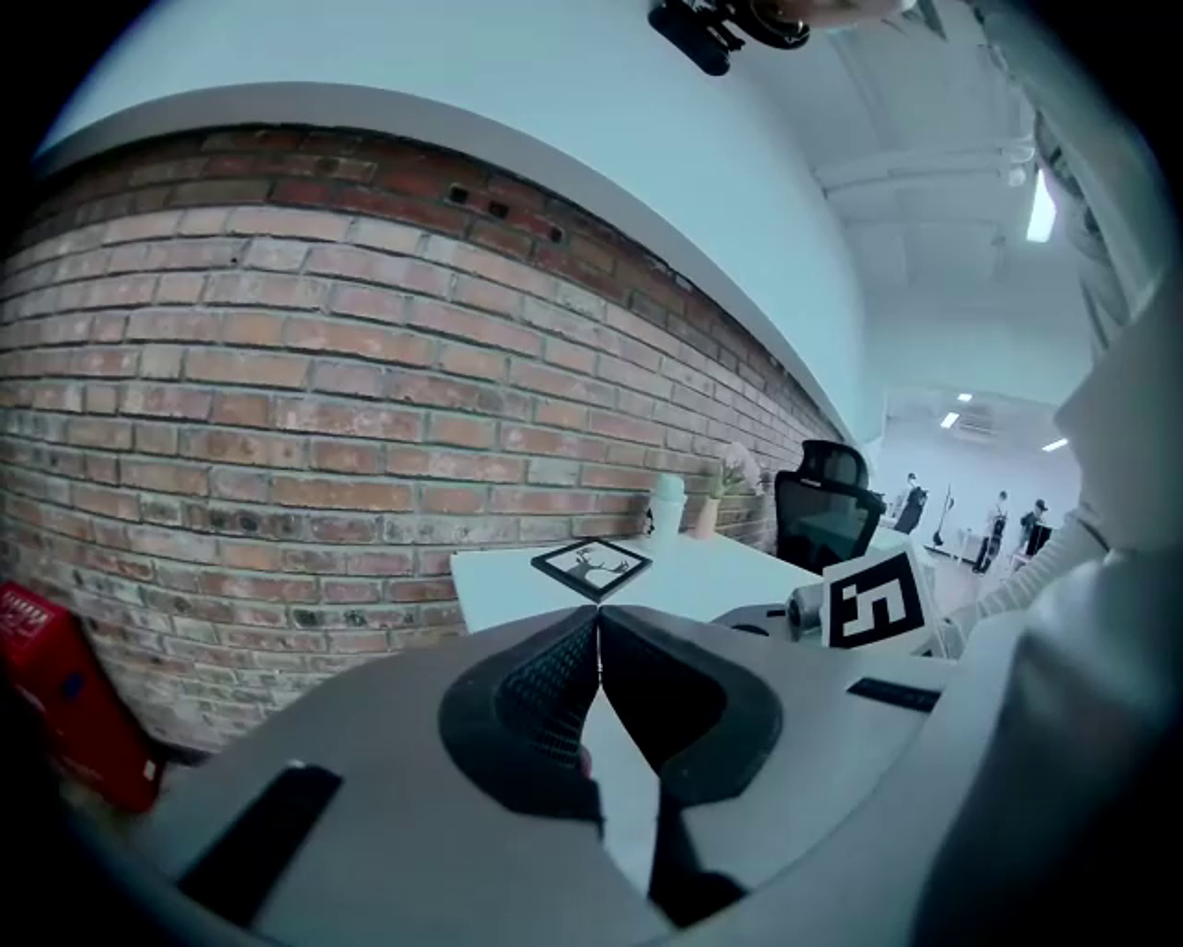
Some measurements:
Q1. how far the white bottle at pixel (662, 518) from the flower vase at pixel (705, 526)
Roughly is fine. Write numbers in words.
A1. Twenty-three centimetres

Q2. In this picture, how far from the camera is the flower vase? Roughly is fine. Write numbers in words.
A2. Seventy-seven centimetres

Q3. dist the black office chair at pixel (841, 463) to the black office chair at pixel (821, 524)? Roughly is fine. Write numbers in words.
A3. Twenty-six centimetres

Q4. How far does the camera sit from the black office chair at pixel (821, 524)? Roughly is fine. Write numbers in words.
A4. Ninety-one centimetres

